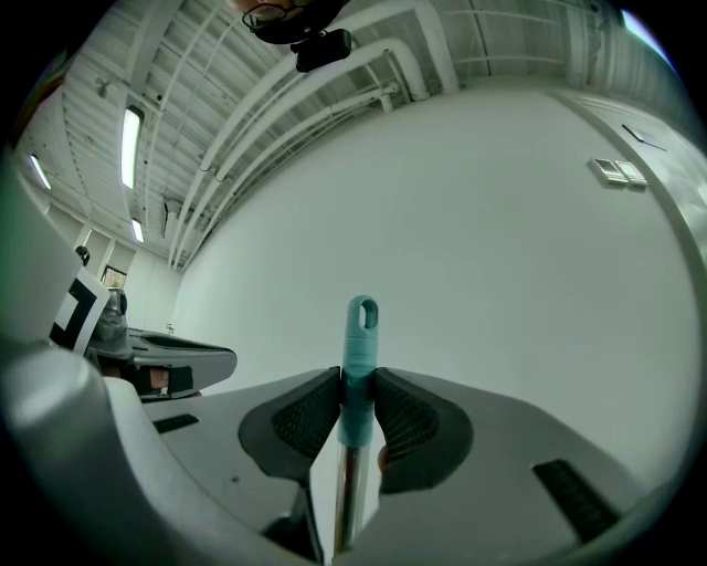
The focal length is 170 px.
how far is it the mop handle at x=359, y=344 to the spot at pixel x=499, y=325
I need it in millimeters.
~239 mm

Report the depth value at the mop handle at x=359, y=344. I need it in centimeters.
Looks like 10.2 cm.

